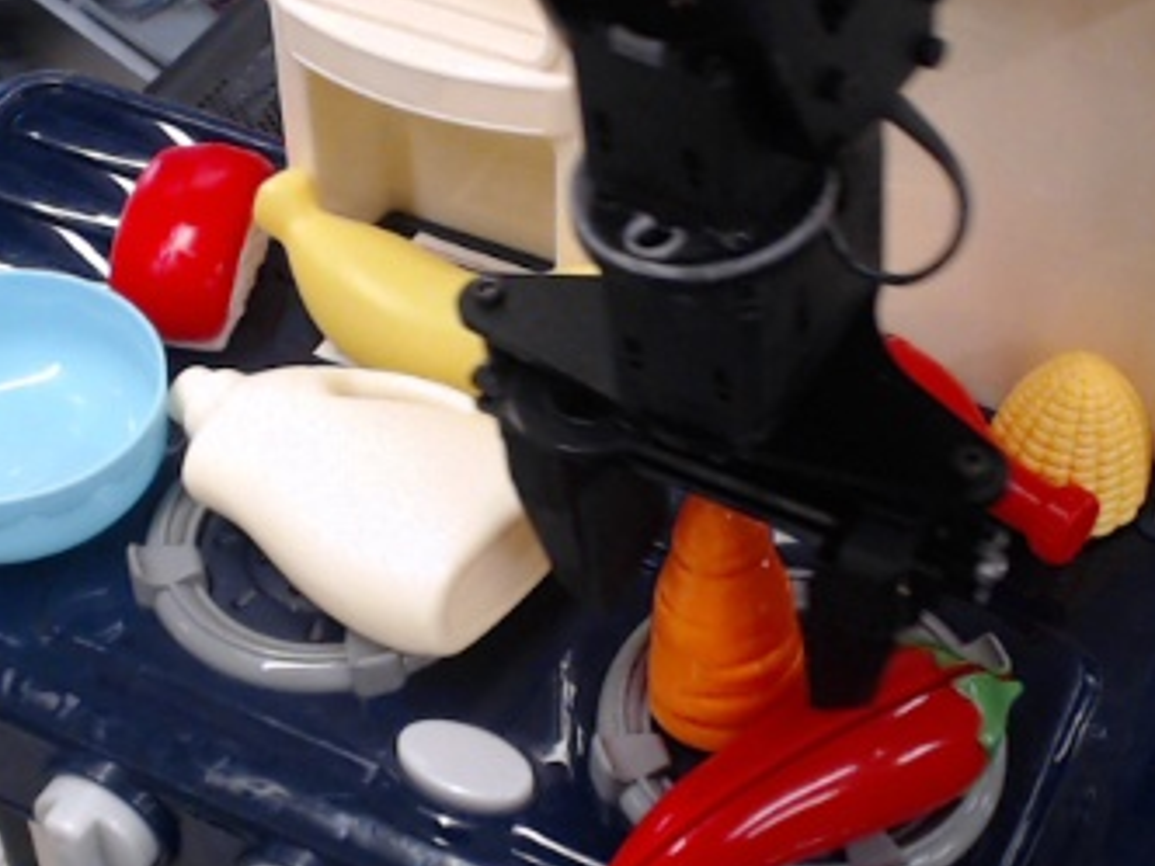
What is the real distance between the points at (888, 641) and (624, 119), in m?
0.11
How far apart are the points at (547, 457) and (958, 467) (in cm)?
7.4
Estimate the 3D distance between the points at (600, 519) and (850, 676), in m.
0.06
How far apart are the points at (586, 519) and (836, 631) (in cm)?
5.3
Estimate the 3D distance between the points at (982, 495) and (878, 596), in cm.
2.8
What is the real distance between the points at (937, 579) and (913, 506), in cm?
1.5
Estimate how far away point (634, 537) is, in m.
0.41
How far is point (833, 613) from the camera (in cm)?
35.8
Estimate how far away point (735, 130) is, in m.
0.29
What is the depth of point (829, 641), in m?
0.37
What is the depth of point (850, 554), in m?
0.34
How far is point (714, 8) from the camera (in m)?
0.29
